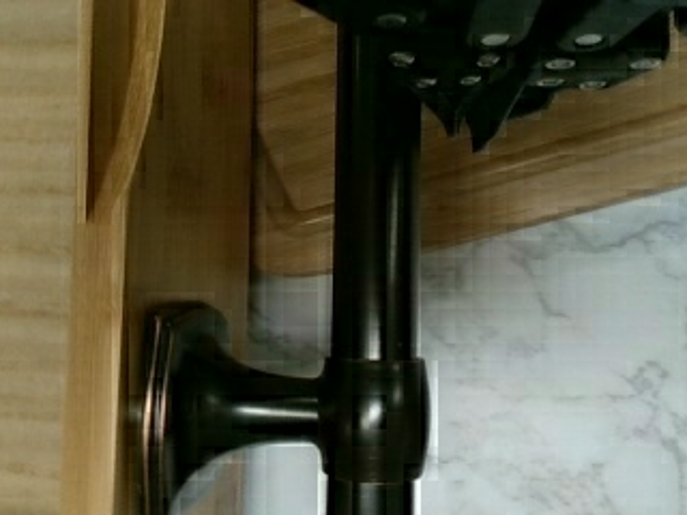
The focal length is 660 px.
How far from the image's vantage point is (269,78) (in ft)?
0.794

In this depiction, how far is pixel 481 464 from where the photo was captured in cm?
24.4

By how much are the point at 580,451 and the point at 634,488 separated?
0.021 meters

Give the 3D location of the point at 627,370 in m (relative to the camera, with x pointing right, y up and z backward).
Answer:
(0.101, -0.040, -0.238)

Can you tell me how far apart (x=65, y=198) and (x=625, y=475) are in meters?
0.226

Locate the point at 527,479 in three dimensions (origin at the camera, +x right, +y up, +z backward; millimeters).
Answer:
(66, -80, -241)

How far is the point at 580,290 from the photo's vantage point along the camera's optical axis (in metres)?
0.242

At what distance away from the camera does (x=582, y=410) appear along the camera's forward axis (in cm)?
24.0

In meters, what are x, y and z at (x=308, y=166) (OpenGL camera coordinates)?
(-0.013, 0.033, -0.240)

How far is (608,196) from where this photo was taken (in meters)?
0.234

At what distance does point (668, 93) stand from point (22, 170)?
23.5 cm

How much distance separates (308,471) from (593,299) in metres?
0.123

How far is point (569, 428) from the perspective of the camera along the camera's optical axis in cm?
24.0

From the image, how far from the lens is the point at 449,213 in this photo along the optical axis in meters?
0.238

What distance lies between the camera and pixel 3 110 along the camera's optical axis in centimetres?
25.1

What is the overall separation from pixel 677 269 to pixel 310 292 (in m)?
0.133

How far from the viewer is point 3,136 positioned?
9.87 inches

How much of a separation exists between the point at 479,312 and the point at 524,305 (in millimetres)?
16
